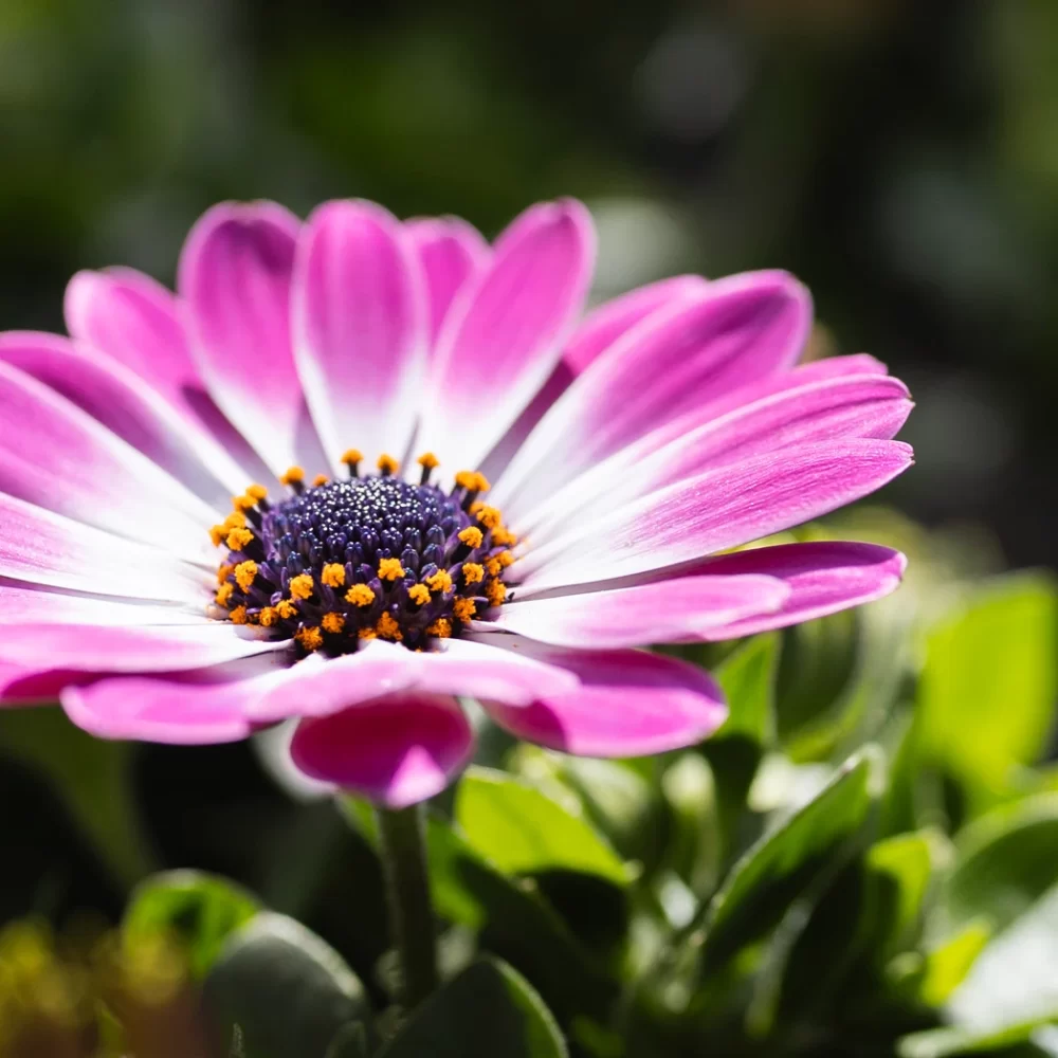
<question>How far does the camera sit from the pink petal at column 716, row 512, in cm? Reply in plain English.</question>
<answer>Roughly 12 centimetres from the viewpoint.</answer>
<question>what is distance between the sunlit leaf at column 189, row 912 and the flower disc florets at column 363, row 558
Report lengths in cm. Reply in plain English.</question>
<answer>Roughly 2 centimetres in a straight line.</answer>
<question>How far back from the lens is the green leaf at column 503, row 915, in cm? Reply in plain English.</question>
<answer>About 13 centimetres from the camera.</answer>
<question>how far away is the plant stalk at column 408, row 901 from the camera in this shot
Report lengths in cm. Reply in plain English.</question>
<answer>It's roughly 12 centimetres from the lens.</answer>
<question>The plant stalk at column 408, row 901 and the surface at column 177, row 312: distance, in cm? Reply in plain English.</question>
<answer>5 centimetres or so.</answer>
<question>I want to know how far the flower disc florets at column 363, row 558 is from the camera. Report lengths in cm. Reply in plain English.</question>
<answer>About 14 centimetres from the camera.</answer>
<question>i need the depth for the sunlit leaf at column 189, row 912
Report lengths in cm. Reply in plain English.</question>
<answer>14 centimetres or so.</answer>
<question>Say whether the surface at column 48, row 649 sits closer to the lens than the surface at column 177, row 312 does. Write 1 for yes and 0 for no.</question>
<answer>1</answer>
